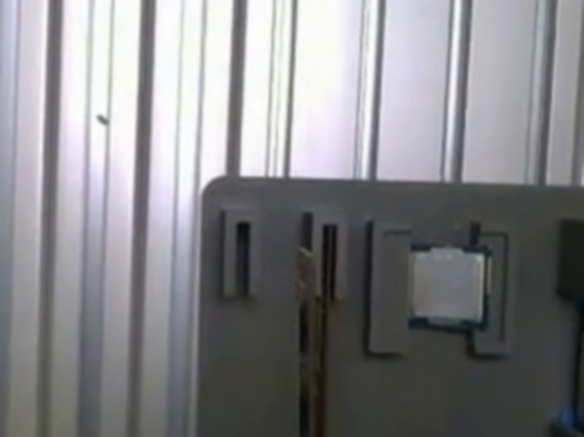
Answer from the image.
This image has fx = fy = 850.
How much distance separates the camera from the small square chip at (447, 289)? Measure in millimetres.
370mm.

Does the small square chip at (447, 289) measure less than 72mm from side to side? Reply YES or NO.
YES.

